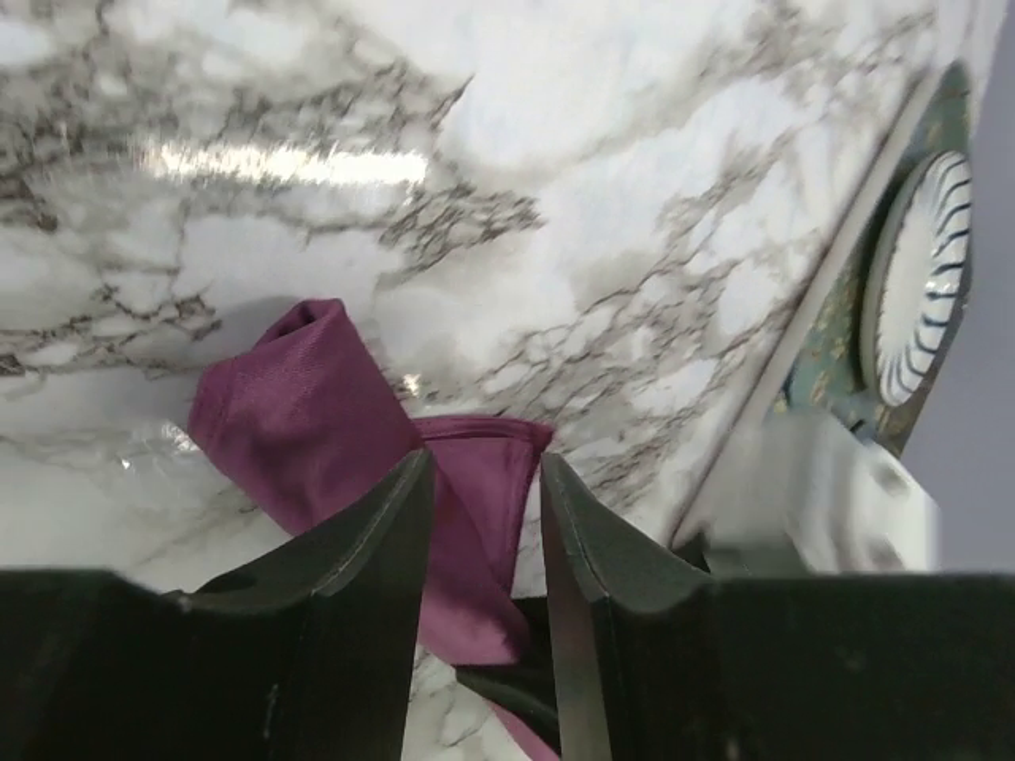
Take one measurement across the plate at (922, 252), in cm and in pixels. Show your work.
Actual size ≈ 19.2 cm
Edges: (886, 402), (944, 152)
Size in the image = √((944 - 886)² + (402 - 152)²) = 257 px
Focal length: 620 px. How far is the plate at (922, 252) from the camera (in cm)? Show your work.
Distance = focal length · actual size / size in the image = 620 · 19.2 / 257 = 46.3 cm
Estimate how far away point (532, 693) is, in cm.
21.3
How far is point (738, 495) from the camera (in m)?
0.136
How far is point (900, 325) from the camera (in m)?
0.514
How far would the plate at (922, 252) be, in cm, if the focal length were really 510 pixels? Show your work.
Distance = focal length · actual size / size in the image = 510 · 19.2 / 257 = 38.1 cm
